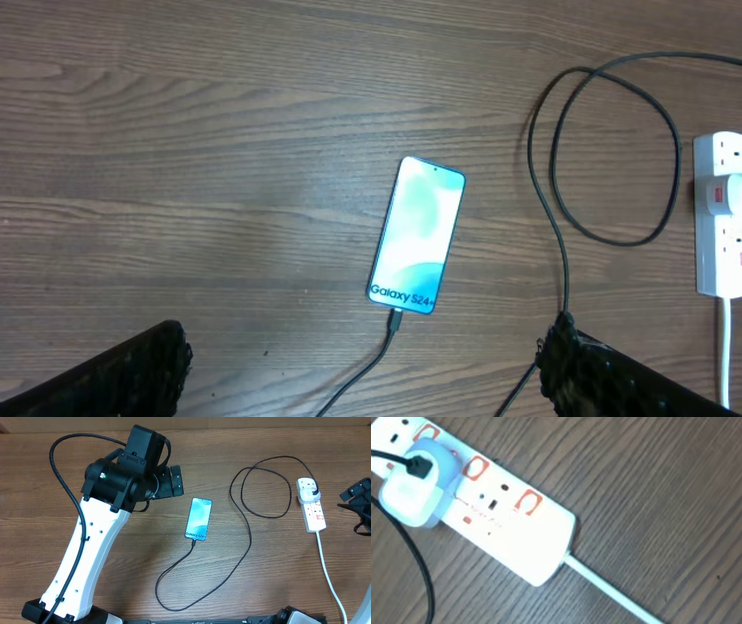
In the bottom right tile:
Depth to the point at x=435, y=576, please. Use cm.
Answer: 39.4 centimeters
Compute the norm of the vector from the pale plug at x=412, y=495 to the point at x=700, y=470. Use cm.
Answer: 23.1 centimeters
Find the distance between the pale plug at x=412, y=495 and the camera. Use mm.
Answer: 343 millimeters
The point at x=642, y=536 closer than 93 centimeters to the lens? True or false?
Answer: true
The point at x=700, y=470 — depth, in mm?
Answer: 379 millimeters
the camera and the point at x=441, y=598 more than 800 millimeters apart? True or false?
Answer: false
